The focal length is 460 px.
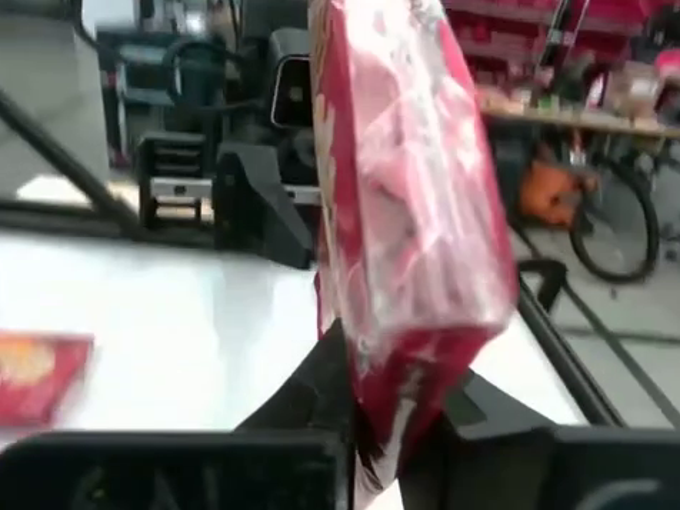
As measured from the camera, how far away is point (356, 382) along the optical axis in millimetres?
72

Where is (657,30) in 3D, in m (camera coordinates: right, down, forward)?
(2.252, -1.593, 3.370)

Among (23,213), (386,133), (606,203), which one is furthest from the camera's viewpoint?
(606,203)

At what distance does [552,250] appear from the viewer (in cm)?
270.3

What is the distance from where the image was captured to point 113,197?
558mm

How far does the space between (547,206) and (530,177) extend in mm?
202

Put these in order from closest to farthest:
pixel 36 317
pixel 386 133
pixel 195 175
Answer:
pixel 386 133 → pixel 195 175 → pixel 36 317

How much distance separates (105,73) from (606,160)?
10.023 ft

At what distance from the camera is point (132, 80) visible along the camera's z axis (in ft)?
7.510

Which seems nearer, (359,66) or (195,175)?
(359,66)

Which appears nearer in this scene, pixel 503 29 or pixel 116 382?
pixel 116 382

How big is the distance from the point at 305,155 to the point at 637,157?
3796 mm

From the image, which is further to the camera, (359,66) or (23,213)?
(23,213)

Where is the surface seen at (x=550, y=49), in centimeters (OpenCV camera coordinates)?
(152.2, -149.1, 340.3)

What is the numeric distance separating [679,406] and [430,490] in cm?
216.2

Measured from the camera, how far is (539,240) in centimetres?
279.2

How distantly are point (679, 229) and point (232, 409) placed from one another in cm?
346.2

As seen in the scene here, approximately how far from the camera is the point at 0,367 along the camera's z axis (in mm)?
363

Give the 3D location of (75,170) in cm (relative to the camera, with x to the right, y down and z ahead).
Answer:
(-31.8, -10.1, 53.3)

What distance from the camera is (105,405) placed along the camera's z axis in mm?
369

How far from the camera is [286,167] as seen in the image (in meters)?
0.275

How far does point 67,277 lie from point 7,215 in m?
0.162

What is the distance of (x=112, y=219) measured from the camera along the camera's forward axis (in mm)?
568
